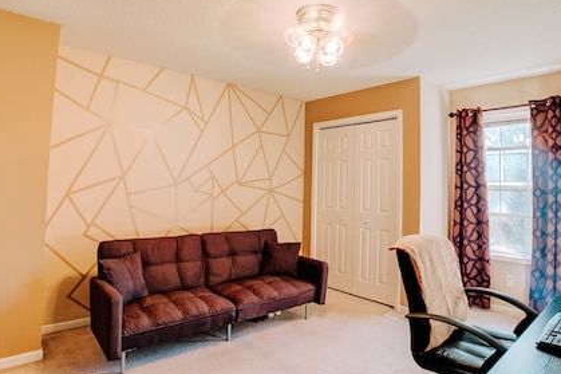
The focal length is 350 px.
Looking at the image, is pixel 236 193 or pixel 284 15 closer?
pixel 284 15

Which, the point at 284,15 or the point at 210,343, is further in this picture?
the point at 210,343

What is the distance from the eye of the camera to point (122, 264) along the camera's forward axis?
302cm

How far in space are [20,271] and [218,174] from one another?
2.06 metres

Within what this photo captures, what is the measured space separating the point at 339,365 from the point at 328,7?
2.58 meters

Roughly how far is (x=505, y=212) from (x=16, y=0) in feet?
15.5

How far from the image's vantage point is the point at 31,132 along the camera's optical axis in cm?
277

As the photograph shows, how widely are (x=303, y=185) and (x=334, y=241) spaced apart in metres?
0.93

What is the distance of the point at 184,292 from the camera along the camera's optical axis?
3.25 m

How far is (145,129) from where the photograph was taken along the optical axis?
3761 millimetres

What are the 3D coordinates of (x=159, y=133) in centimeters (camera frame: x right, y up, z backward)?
(-127, 59, -385)

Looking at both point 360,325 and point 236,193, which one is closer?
point 360,325

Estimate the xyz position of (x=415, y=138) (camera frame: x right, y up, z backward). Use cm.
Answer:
(148, 53, -370)

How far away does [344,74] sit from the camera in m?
3.72

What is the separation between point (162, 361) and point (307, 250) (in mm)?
2601

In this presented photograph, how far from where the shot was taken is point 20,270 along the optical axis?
278cm

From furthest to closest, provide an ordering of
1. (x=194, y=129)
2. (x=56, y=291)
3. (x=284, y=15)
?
(x=194, y=129), (x=56, y=291), (x=284, y=15)

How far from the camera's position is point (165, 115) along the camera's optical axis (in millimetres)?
3873

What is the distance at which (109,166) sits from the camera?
3.60 meters

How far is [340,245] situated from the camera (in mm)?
4626

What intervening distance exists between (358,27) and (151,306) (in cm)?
267

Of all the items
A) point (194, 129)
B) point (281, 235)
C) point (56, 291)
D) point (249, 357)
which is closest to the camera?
point (249, 357)

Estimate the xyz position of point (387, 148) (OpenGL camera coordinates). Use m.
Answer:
(1.27, 0.47, -4.03)
